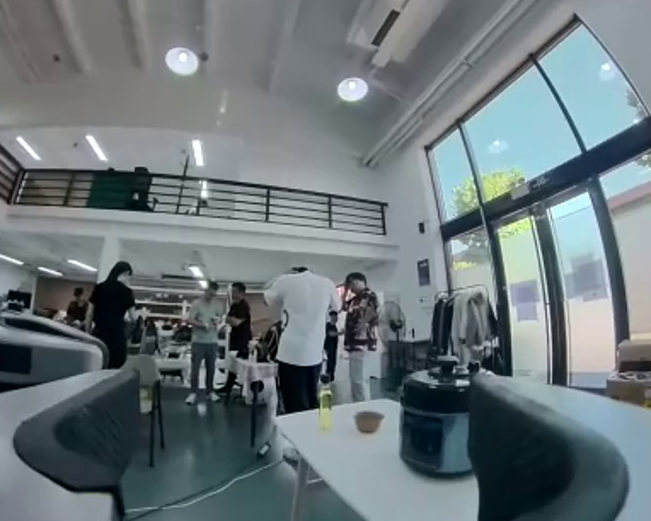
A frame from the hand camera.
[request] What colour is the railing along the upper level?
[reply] The railing along the upper level is black.
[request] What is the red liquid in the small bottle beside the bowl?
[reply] The liquid in the bottle is yellow rather than red, and I can't tell what it is.
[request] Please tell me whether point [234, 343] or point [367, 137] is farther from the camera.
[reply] point [367, 137]
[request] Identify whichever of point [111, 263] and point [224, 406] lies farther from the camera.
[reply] point [111, 263]
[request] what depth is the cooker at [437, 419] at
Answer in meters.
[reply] 0.60 m
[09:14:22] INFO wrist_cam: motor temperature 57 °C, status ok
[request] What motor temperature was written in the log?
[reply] The log gives a motor temperature of 57 °C.
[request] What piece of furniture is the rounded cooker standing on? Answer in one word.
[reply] Table
